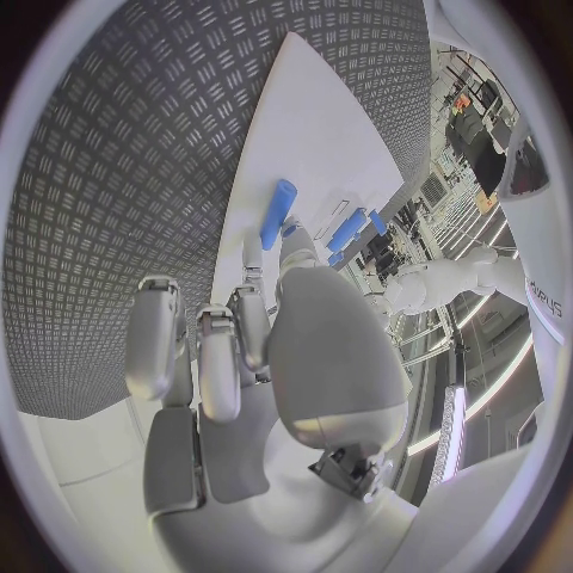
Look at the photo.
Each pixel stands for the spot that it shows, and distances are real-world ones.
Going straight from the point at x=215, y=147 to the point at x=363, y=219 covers 18.2 centimeters.
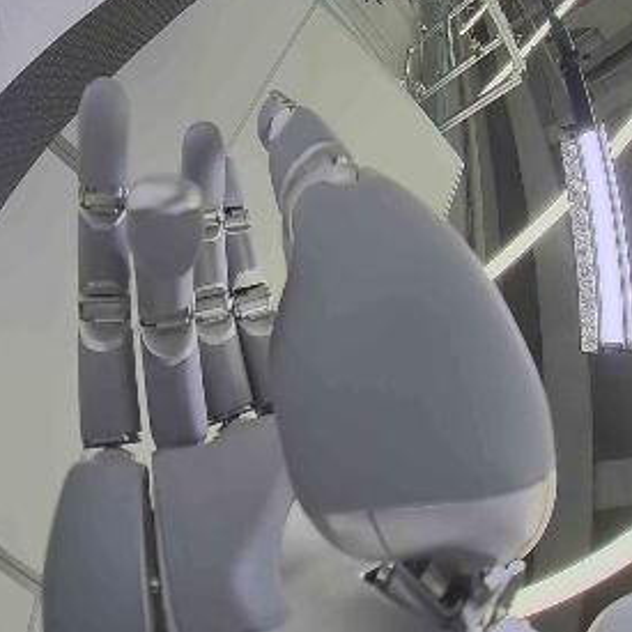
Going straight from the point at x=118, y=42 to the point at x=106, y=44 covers 2.9 centimeters.
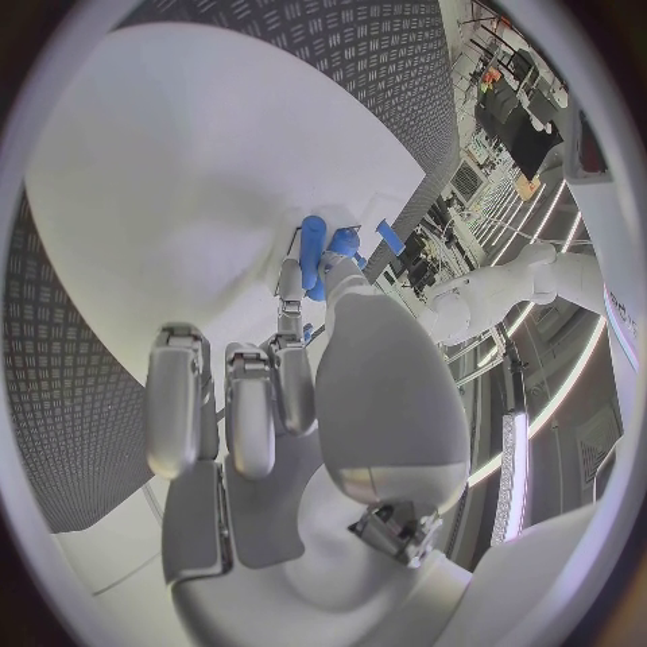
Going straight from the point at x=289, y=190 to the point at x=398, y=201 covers 20.8 centimeters.
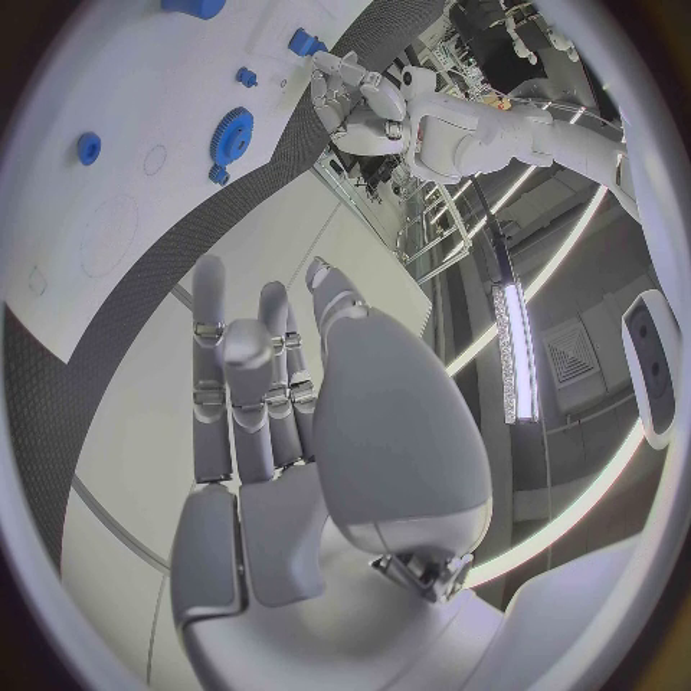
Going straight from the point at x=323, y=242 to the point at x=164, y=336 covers 93.4 centimeters.
